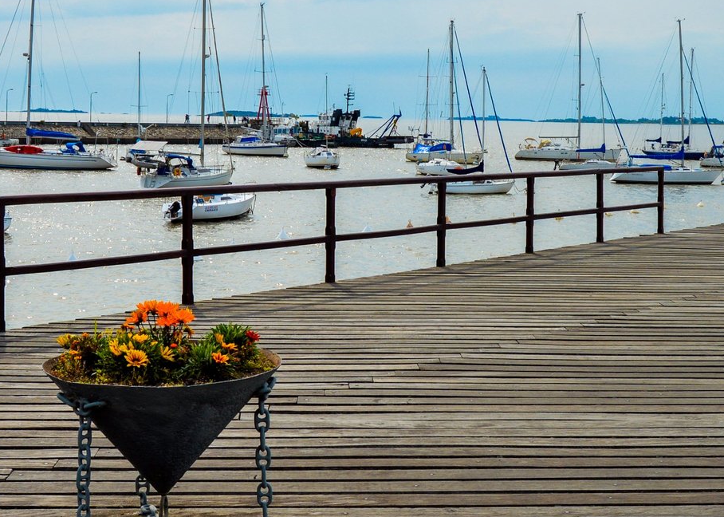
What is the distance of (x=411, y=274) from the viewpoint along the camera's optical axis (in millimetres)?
9703

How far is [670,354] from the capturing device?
6303 mm

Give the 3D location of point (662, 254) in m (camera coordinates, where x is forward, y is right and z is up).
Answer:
(11.69, 3.40, 0.05)

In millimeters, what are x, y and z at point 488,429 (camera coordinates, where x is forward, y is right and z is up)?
(4598, 561, -759)

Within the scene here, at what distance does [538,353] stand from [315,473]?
8.58 ft

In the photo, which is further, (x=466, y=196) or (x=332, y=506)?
(x=466, y=196)

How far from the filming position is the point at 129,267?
112 ft

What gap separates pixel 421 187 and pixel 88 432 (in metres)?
62.5

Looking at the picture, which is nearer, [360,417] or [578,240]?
[360,417]

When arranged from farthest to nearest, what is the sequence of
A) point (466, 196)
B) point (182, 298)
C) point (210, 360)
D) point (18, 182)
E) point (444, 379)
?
point (18, 182), point (466, 196), point (182, 298), point (444, 379), point (210, 360)

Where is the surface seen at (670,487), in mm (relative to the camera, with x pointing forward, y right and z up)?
(3859, 1155, -857)

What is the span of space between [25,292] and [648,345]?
24.7 m

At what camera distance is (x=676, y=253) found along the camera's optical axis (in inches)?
465

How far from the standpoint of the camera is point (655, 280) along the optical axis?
31.5 feet

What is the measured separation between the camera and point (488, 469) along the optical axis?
13.3 ft

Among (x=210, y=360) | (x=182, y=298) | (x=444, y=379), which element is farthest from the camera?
(x=182, y=298)

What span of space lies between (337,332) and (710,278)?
4563 mm

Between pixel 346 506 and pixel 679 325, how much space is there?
4293 mm

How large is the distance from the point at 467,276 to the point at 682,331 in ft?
9.70

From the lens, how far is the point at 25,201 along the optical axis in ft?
22.1

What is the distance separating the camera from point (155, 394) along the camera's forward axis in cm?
303

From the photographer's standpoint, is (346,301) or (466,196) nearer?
(346,301)

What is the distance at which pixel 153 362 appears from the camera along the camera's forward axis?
10.3 ft
